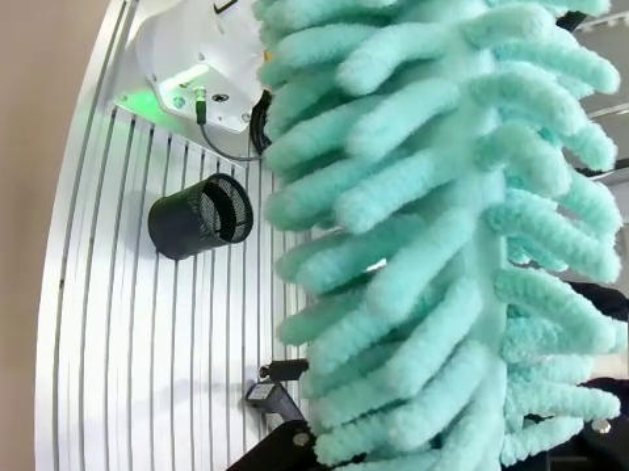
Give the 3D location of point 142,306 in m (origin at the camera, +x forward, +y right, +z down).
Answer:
(0.533, -0.203, 0.083)

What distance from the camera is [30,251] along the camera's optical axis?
0.28 m

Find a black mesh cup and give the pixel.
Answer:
(201, 215)

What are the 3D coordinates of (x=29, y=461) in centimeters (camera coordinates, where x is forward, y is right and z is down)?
(24.5, -18.6, 14.6)

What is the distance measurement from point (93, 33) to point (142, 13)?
0.23 m

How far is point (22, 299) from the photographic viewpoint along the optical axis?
274 mm

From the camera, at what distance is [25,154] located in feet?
0.96

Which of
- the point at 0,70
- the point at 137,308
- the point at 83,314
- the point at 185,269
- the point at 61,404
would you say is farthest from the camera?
the point at 185,269

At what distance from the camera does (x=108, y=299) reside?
1.620ft

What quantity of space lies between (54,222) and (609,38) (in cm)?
297.7

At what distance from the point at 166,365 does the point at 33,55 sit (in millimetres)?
382

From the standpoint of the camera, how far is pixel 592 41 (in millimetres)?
2352

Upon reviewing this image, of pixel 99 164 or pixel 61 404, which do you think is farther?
pixel 99 164

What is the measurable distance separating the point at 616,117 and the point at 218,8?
8.390ft

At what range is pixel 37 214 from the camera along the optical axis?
11.54 inches

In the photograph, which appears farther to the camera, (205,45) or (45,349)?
(205,45)

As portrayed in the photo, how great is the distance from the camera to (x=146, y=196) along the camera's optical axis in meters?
0.55

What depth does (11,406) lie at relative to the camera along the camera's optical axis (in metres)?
0.25
